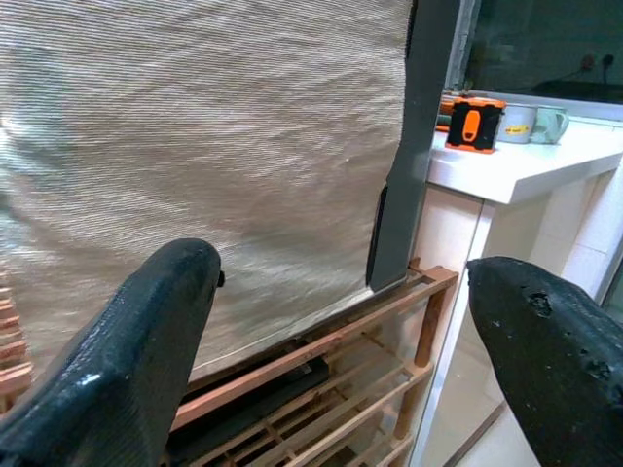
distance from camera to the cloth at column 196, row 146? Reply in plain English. Along the camera's viewing axis, the cloth at column 196, row 146 is 259 mm out.
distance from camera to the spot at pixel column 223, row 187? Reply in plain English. Along the camera's viewing axis, the spot at pixel column 223, row 187 is 283 mm out.
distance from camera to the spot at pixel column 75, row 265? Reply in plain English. Along the camera's viewing axis, the spot at pixel column 75, row 265 is 242 mm out.
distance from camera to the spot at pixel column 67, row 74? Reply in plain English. Along the camera's viewing axis, the spot at pixel column 67, row 74 is 208 mm out.
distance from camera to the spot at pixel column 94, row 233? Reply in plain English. Along the camera's viewing axis, the spot at pixel column 94, row 233 is 241 mm out.
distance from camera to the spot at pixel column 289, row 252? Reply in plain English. Along the camera's viewing axis, the spot at pixel column 289, row 252 is 349 mm out.
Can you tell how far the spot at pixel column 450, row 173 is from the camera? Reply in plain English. From the lens, the spot at pixel column 450, row 173 is about 546 mm away.
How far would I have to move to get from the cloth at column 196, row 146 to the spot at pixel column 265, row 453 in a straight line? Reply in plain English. The vector from the cloth at column 196, row 146 to the spot at pixel column 265, row 453 has a length of 405 mm.
